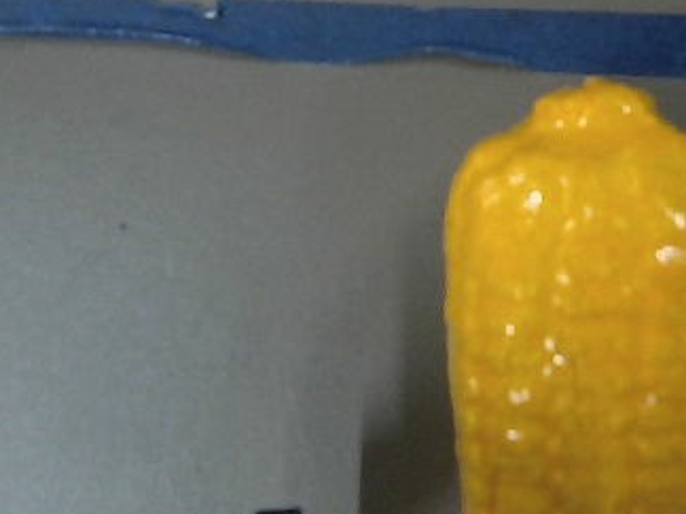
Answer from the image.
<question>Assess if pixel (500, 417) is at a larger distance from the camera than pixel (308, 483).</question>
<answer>nope</answer>
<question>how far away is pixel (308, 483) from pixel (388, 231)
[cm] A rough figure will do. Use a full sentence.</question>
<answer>The estimated distance from pixel (308, 483) to pixel (388, 231) is 4 cm.</answer>
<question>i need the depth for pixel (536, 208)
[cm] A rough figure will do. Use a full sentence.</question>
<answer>Seen from the camera, pixel (536, 208) lies at a depth of 12 cm.</answer>
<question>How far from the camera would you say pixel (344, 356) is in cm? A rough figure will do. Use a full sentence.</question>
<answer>The depth at pixel (344, 356) is 16 cm.</answer>
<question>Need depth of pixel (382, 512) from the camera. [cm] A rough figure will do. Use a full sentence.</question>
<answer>Pixel (382, 512) appears at a camera distance of 16 cm.</answer>
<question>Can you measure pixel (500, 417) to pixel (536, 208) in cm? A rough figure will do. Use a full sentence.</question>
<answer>The actual distance between pixel (500, 417) and pixel (536, 208) is close to 3 cm.</answer>
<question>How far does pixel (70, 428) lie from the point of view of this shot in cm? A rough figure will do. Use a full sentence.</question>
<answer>The z-distance from the camera to pixel (70, 428) is 17 cm.</answer>
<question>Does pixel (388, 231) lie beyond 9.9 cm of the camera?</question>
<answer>yep</answer>
